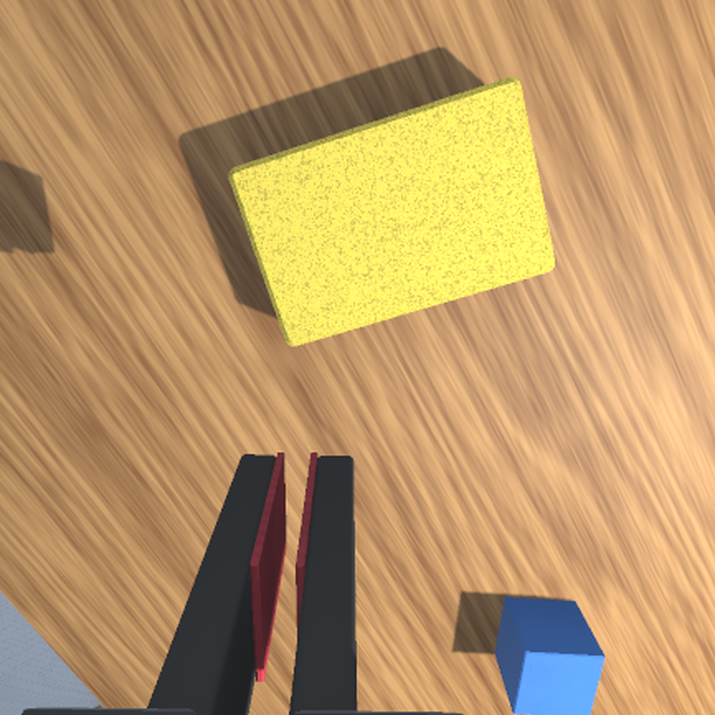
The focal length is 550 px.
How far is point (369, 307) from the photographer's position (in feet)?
0.688

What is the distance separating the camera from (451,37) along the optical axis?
0.698 feet

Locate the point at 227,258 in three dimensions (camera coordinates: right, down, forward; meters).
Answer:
(-0.056, -0.042, 0.236)

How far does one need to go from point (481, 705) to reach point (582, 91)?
31.1 centimetres

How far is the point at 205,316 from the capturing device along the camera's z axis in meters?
0.243

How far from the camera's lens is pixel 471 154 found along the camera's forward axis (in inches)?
7.65

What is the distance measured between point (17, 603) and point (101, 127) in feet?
0.794

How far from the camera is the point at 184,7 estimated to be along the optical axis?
20.9cm

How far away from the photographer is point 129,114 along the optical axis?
220 mm

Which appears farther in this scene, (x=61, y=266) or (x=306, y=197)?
(x=61, y=266)

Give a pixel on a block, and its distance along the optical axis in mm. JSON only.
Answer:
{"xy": [547, 658], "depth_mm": 252}

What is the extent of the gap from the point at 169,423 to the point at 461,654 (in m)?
0.197

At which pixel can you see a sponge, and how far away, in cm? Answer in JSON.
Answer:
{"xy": [398, 213], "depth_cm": 20.0}

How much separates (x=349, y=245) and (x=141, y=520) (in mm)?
175

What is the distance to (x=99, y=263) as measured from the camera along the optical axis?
23.6 centimetres

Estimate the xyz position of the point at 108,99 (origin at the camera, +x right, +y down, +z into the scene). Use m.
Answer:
(-0.098, -0.102, 0.218)

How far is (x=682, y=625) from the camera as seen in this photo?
29.3 cm
